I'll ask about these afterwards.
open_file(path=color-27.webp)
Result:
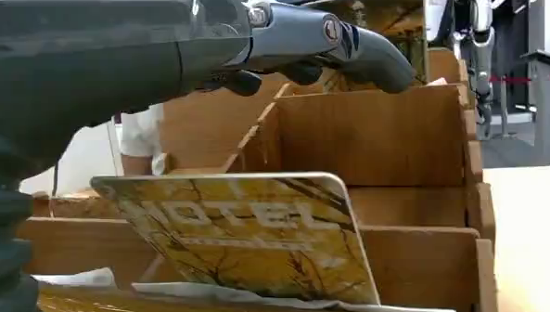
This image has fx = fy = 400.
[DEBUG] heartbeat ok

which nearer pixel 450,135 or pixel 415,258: pixel 415,258
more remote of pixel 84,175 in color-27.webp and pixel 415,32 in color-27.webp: pixel 84,175 in color-27.webp
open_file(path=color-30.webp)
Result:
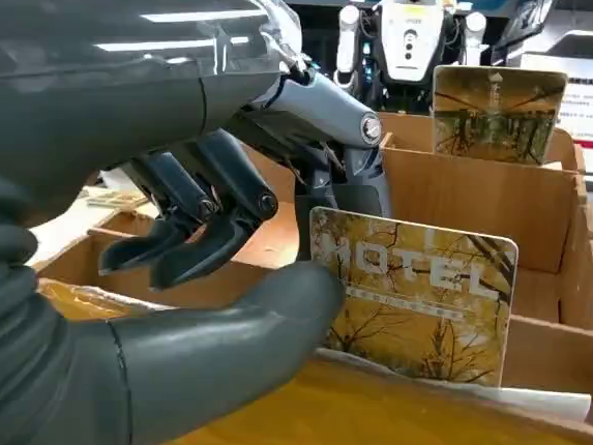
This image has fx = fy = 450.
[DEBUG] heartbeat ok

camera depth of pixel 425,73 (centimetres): 201.0
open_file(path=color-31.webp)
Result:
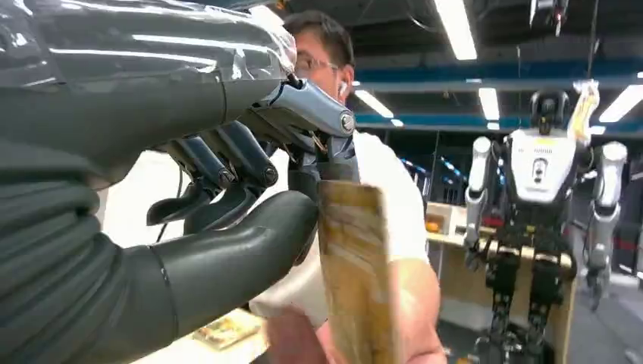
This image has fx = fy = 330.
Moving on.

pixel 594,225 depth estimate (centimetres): 157.8
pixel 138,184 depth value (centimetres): 48.1
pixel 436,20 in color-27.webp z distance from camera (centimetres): 191.9
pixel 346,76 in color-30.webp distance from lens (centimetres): 213.7
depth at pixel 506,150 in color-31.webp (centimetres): 178.7
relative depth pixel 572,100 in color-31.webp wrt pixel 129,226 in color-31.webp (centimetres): 122.1
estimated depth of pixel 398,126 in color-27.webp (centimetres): 21.0
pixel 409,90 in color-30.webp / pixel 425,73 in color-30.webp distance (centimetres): 12.1
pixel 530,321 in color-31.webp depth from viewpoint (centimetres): 178.2
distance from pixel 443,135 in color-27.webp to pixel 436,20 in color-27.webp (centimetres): 196.1
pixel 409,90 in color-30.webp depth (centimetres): 210.6
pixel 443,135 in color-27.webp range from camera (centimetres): 20.2
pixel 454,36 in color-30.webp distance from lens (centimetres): 201.0
